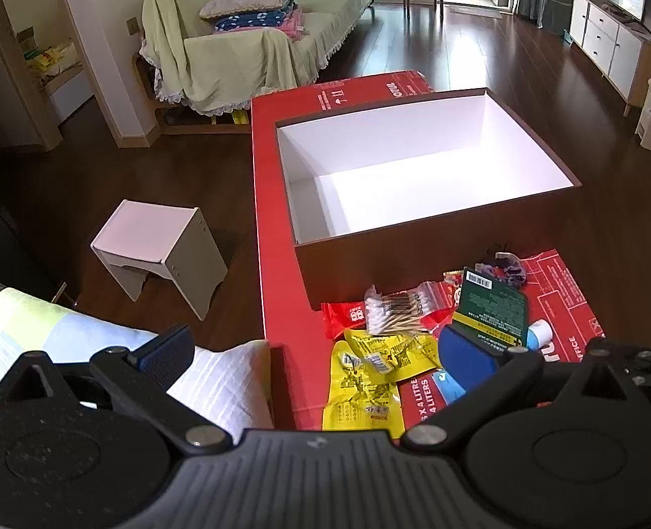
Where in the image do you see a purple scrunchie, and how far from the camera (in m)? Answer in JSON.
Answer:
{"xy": [506, 265], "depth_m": 0.409}

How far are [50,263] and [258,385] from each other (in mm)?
1664

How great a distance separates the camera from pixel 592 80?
2.132 metres

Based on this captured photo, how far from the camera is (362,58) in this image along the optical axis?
2.453 meters

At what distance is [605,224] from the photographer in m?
1.308

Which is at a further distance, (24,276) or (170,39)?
(170,39)

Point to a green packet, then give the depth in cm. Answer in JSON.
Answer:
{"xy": [493, 311], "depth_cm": 37.2}

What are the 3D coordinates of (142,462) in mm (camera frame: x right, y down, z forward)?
(-29, 33, 50)

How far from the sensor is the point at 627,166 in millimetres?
1518

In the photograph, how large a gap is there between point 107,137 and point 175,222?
5.362 feet

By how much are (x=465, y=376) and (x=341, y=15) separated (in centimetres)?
267.6

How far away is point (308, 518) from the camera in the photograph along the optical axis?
44 millimetres

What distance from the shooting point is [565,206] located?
0.386 metres

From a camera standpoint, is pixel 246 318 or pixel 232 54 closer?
pixel 246 318

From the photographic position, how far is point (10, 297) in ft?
1.262

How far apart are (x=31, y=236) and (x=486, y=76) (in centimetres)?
301.0

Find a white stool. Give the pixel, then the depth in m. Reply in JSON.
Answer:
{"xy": [162, 257], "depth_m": 0.977}

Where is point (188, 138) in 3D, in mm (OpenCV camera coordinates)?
(-780, -708, 1961)

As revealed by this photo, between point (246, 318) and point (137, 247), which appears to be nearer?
point (137, 247)

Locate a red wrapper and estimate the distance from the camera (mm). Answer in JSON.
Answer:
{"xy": [341, 318], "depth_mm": 423}

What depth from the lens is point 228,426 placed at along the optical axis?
284 millimetres
